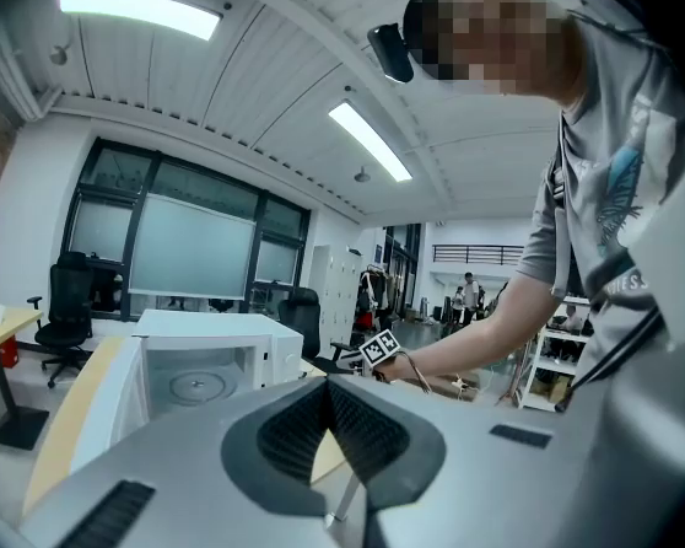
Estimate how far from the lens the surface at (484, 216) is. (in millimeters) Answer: 2777 millimeters
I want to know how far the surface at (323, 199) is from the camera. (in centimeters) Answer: 339.5 centimeters
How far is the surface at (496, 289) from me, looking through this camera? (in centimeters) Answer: 575.5 centimeters
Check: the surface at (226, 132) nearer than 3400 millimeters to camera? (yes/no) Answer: yes
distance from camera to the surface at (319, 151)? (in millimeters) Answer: 2313 millimeters
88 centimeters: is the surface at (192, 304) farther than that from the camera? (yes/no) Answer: yes
